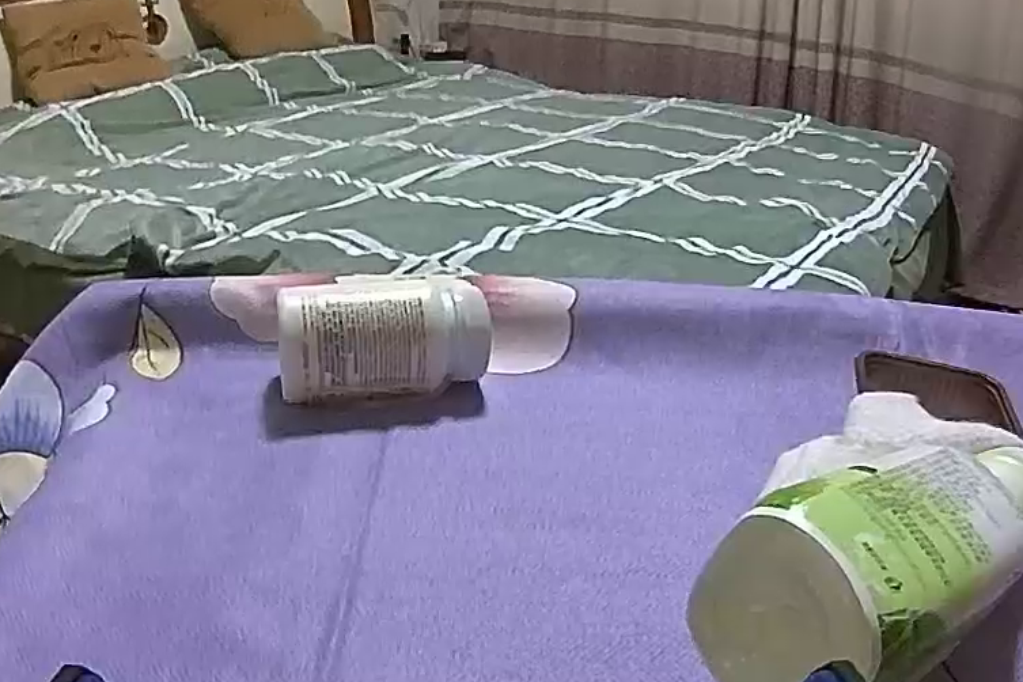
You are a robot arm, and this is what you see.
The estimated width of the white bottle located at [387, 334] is 46 millimetres.
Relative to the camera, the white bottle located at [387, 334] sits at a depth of 325 millimetres.
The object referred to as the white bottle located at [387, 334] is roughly 85 millimetres long.
